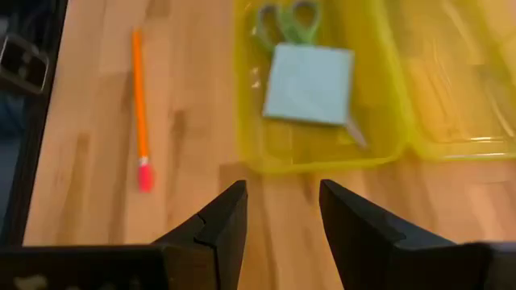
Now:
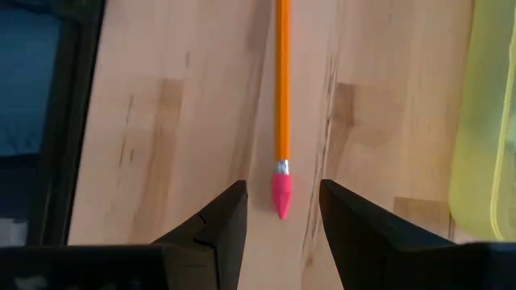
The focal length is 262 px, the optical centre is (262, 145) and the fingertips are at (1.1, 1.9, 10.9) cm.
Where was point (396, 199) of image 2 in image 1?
[217, 165]
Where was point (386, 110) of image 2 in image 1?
[204, 118]
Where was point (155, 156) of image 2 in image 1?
[74, 176]
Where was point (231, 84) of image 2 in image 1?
[115, 126]
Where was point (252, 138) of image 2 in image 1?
[127, 151]
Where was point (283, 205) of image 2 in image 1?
[146, 183]
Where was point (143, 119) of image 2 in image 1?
[68, 157]
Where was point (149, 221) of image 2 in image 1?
[70, 217]
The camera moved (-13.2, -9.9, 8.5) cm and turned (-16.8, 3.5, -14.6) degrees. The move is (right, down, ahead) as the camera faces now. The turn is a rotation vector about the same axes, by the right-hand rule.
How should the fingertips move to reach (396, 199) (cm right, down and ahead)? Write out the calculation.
Same point in image 1: (217, 165)
Lens distortion: small
With the camera's turn undone = (217, 165) rotated by (16.8, -3.5, 14.6) degrees = (205, 73)
Parallax in x = 205 − 396 = -191 px
Pixels from centre = 205 − 262 = -57 px
Depth = (focal length × move right − pixels from centre × move ahead) ÷ parallax = (262 × (-13.2) − (-57) × 8.5) ÷ (-191) = (-3458.4 − (-484.5)) ÷ (-191) = -2973.9 ÷ (-191) = 15.6 cm
Right of the camera = (x − centre x) × depth ÷ focal length = (396 − 262) × 15.6 ÷ 262 = 8.0 cm
Down from the camera = (y − centre y) × depth ÷ focal length = (199 − 145) × 15.6 ÷ 262 = 3.2 cm
Offset = (right, down, depth) − fingertips = (8.0, 3.2, 15.6) − (1.1, 1.9, 10.9) = (6.9, 1.3, 4.7) cm
Between the fingers? no
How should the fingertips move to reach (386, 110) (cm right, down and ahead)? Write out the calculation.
Same point in image 1: (204, 118)
Lens distortion: small
With the camera's turn undone = (204, 118) rotated by (16.8, -3.5, 14.6) degrees = (201, 17)
Parallax in x = 201 − 386 = -185 px
Pixels from centre = 201 − 262 = -61 px
Depth = (focal length × move right − pixels from centre × move ahead) ÷ parallax = (262 × (-13.2) − (-61) × 8.5) ÷ (-185) = (-3458.4 − (-518.5)) ÷ (-185) = -2939.9 ÷ (-185) = 15.9 cm
Right of the camera = (x − centre x) × depth ÷ focal length = (386 − 262) × 15.9 ÷ 262 = 7.5 cm
Down from the camera = (y − centre y) × depth ÷ focal length = (110 − 145) × 15.9 ÷ 262 = -2.1 cm
Offset = (right, down, depth) − fingertips = (7.5, -2.1, 15.9) − (1.1, 1.9, 10.9) = (6.4, -4.0, 5.0) cm
Between the fingers? no
